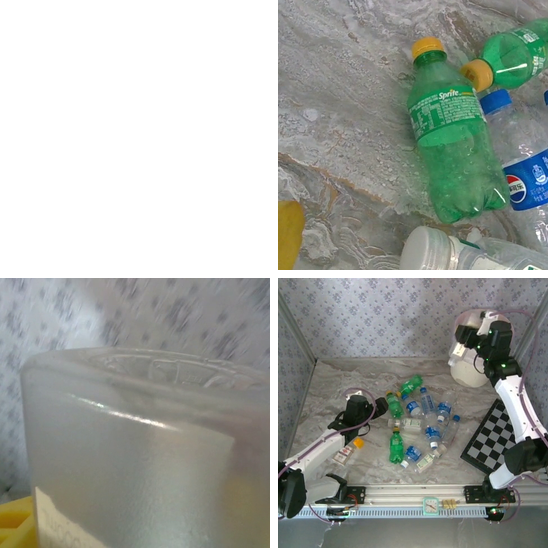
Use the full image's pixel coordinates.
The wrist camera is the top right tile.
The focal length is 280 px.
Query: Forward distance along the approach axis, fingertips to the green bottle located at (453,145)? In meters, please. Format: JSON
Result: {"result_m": 0.111}
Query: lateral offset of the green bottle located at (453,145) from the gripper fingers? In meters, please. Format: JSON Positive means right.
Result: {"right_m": 0.008}
